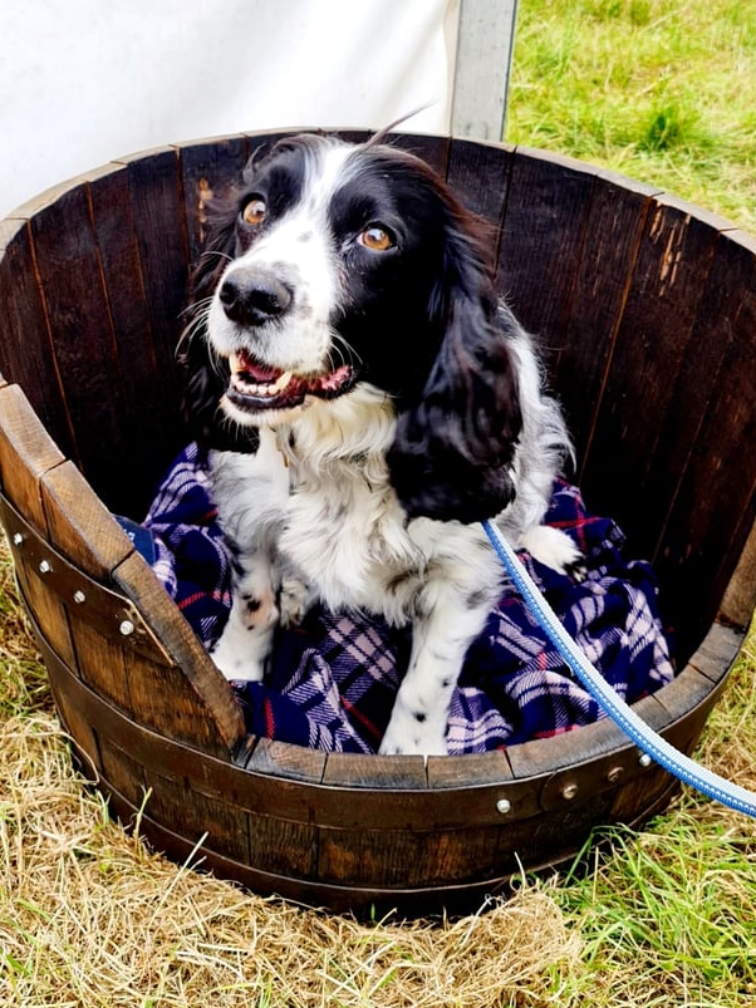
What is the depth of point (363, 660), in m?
0.81
